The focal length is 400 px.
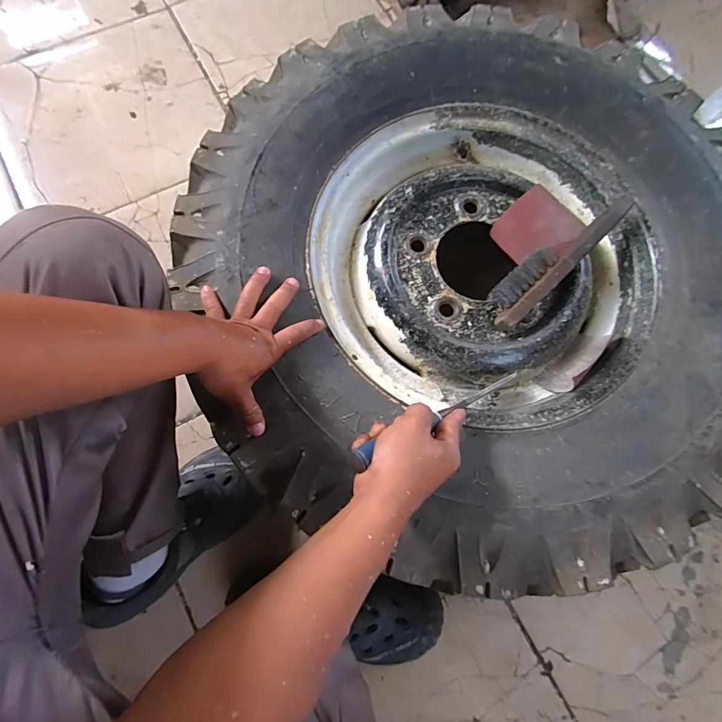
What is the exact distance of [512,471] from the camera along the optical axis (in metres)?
0.423

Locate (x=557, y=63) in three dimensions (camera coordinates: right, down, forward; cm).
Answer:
(26.5, -40.3, 55.5)

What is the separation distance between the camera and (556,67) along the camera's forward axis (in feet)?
1.819

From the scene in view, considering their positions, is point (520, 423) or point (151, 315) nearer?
point (151, 315)

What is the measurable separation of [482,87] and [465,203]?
159mm

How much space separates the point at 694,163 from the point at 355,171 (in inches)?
16.96

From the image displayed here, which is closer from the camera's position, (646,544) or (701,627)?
(646,544)

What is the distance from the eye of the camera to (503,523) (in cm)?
40.9

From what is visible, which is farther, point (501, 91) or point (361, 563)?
point (501, 91)

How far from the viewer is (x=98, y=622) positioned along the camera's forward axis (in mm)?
479

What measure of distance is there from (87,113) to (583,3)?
1.031 metres

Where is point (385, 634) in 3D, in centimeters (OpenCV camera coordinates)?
(3.0, 34.7, 51.1)

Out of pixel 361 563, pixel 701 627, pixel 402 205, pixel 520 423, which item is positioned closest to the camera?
pixel 361 563

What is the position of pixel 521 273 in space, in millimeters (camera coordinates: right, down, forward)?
(194, -107, 496)

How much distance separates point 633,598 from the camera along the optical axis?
59.3 centimetres

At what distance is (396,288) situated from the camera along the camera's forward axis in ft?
1.652

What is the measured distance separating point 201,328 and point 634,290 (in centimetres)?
52.9

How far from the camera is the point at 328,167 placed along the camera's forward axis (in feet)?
1.713

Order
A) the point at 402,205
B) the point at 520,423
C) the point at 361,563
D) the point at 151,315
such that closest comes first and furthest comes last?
the point at 361,563, the point at 151,315, the point at 520,423, the point at 402,205

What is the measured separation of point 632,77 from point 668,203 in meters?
0.183

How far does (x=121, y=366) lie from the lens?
26.7cm

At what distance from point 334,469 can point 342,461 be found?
0.013 metres

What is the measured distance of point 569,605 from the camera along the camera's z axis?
599mm
